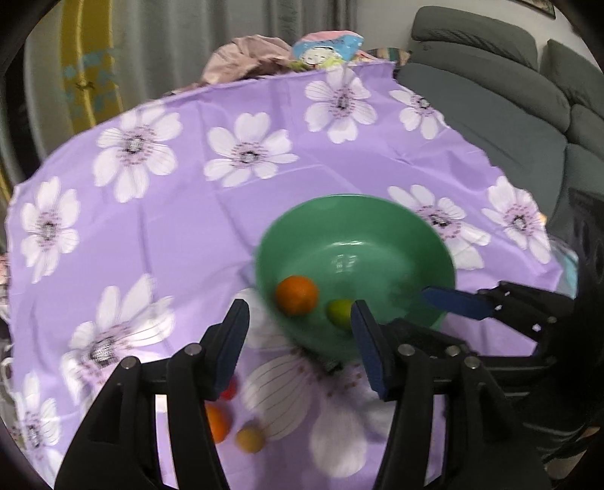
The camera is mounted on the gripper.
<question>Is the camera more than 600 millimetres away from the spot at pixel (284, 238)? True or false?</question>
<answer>False</answer>
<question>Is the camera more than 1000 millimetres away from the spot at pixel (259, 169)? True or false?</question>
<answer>False</answer>
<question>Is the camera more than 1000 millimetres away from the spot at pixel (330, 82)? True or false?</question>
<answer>False</answer>
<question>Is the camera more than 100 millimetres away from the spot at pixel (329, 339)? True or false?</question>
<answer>True</answer>
